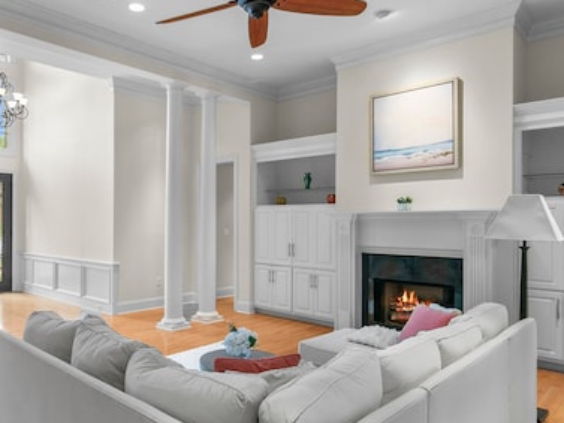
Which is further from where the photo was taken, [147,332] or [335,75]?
[335,75]

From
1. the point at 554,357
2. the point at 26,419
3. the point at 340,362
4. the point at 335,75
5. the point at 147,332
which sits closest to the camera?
the point at 340,362

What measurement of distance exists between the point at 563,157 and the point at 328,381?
453 centimetres

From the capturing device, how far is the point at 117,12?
431 cm

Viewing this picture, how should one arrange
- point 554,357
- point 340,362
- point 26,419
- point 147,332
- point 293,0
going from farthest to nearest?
point 147,332
point 554,357
point 293,0
point 26,419
point 340,362

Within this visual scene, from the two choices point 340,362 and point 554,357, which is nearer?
point 340,362

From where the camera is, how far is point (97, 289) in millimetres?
6412

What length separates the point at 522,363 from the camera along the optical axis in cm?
295

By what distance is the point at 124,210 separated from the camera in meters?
6.41

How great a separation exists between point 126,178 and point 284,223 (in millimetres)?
2311

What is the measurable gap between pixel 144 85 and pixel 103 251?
247 centimetres

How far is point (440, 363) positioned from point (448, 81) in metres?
3.65

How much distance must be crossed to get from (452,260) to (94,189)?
15.5 feet

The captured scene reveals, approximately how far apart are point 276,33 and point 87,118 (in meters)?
3.31

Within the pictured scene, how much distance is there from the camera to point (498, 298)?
15.7ft

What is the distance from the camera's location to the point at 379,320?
18.2 feet

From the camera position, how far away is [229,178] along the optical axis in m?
8.00

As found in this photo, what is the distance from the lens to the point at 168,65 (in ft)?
18.0

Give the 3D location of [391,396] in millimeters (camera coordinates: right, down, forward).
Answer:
(399, 700, 1847)

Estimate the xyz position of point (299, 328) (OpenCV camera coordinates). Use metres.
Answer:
(0.20, 1.47, 5.99)

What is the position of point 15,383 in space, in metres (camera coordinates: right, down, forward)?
(-1.28, 0.83, 2.09)

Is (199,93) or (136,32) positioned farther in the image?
(199,93)

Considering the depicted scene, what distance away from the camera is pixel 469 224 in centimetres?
487
